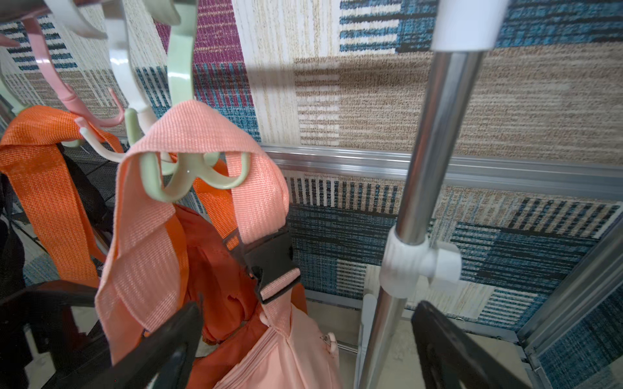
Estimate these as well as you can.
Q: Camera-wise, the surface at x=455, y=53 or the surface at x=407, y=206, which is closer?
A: the surface at x=455, y=53
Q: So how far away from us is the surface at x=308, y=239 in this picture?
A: 20.3 inches
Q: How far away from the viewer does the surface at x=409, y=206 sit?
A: 5.1 inches
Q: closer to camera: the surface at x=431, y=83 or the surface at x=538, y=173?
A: the surface at x=431, y=83
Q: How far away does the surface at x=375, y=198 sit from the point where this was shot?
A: 16.3 inches
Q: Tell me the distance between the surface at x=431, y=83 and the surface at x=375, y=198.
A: 12.9 inches
